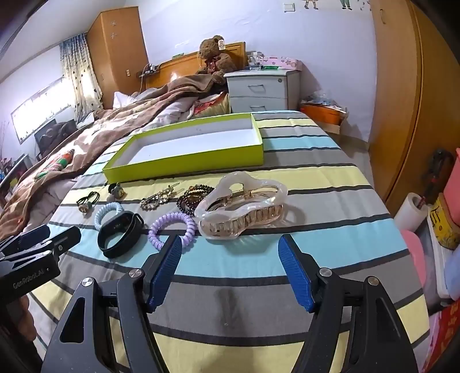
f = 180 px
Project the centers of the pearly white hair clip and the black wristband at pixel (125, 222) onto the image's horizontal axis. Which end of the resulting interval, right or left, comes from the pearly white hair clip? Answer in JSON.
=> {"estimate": "right"}
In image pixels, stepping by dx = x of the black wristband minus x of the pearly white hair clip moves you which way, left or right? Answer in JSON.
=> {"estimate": "left"}
